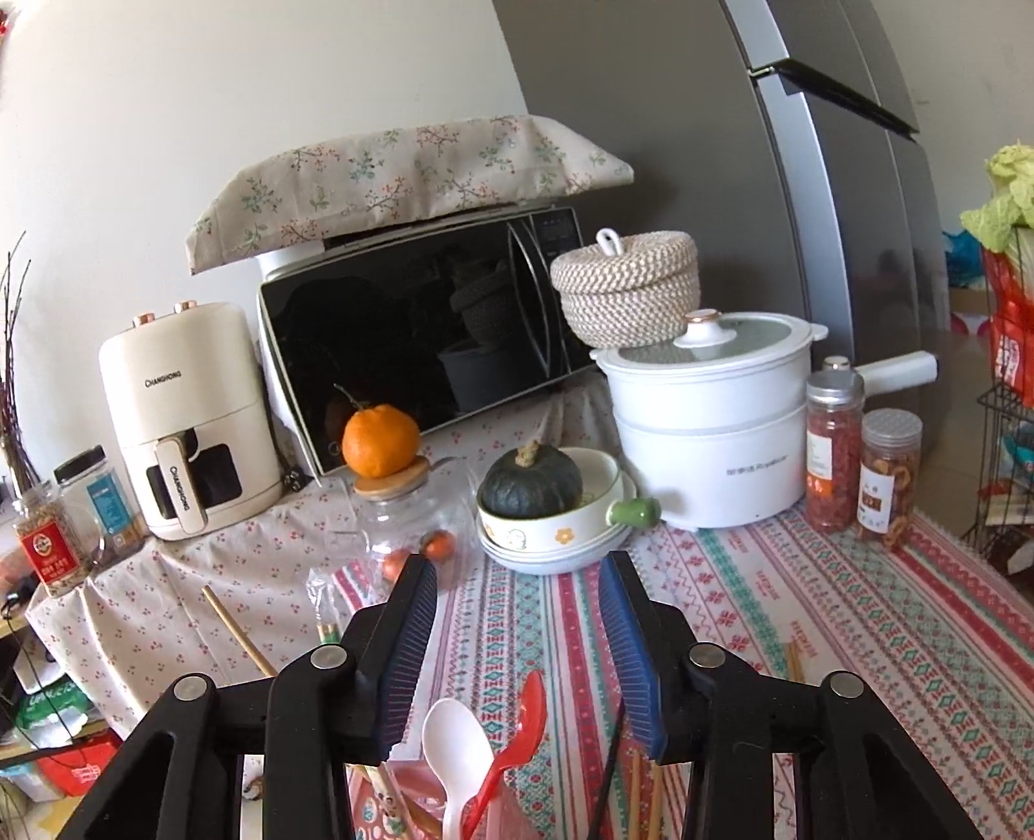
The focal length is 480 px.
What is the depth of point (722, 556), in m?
0.423
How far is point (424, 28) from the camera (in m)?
0.769
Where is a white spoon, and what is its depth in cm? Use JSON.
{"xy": [457, 751], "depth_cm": 17.0}
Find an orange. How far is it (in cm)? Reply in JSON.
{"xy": [382, 435], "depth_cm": 46.1}
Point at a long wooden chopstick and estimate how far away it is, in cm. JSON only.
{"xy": [382, 780], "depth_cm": 17.3}
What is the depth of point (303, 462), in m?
0.620
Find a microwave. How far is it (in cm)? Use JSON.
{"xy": [439, 319], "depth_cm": 60.2}
